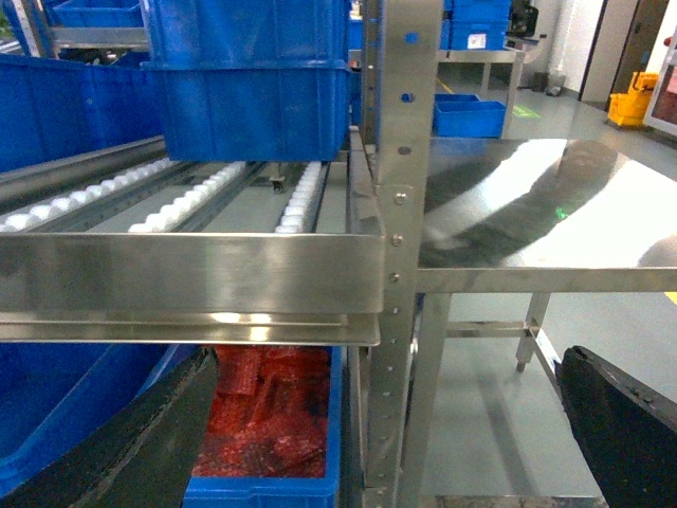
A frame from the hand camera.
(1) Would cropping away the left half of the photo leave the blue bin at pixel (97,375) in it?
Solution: no
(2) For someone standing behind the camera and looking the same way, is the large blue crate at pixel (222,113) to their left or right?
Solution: left
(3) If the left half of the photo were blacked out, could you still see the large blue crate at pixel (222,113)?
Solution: no
